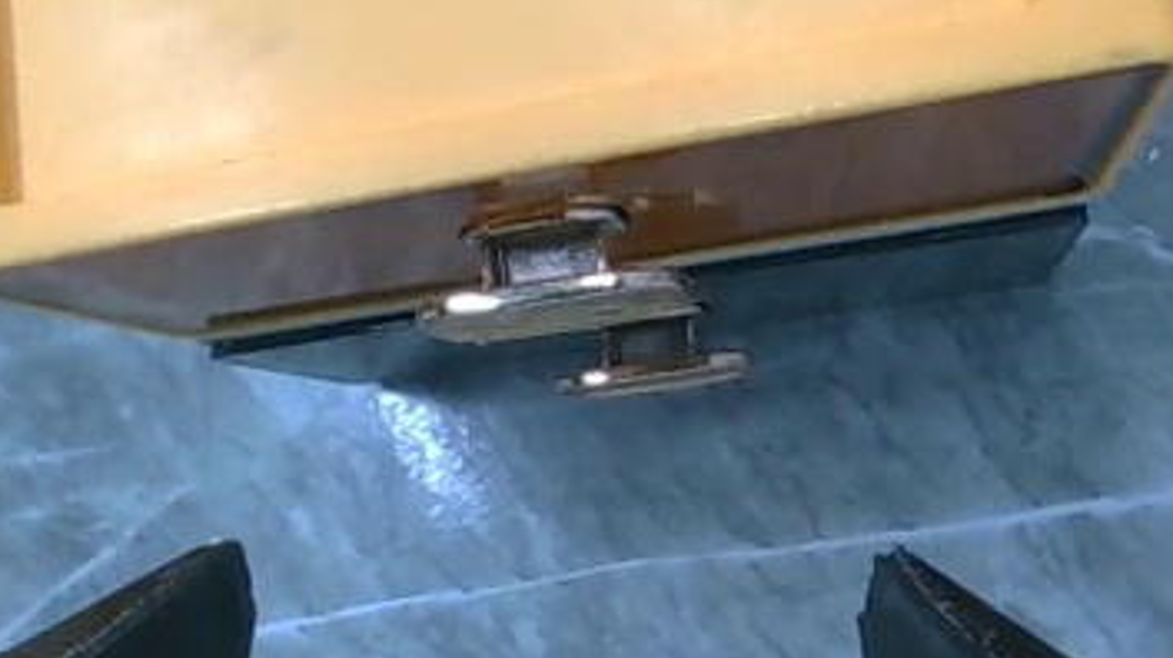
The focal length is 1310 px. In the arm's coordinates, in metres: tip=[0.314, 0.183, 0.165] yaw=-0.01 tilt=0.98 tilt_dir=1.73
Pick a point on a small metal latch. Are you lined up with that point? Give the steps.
Small metal latch: at (549, 284)
Spot straight below the gripper: (735, 556)
Error right in the picture ~ -0.008 m
Error up in the picture ~ 0.040 m
Picture right, in the arm's axes = (cos(yaw), sin(yaw)) = (cos(-0.01), sin(-0.01)) = (1.000, -0.010)
Picture up, in the arm's axes = (-sin(yaw), cos(yaw)) = (0.010, 1.000)
Move = error right * picture right + error up * picture up = -0.008 * (1.000, -0.010) + 0.040 * (0.010, 1.000) = (-0.008, 0.040) m
New position = tip + move = (0.314, 0.183) + (-0.008, 0.040) = (0.306, 0.223) m
Length of the move = sqrt((-0.008)**2 + 0.040**2) = 0.041 m
Lined up (within 0.02 m)? 0.041 >= 0.02, so no
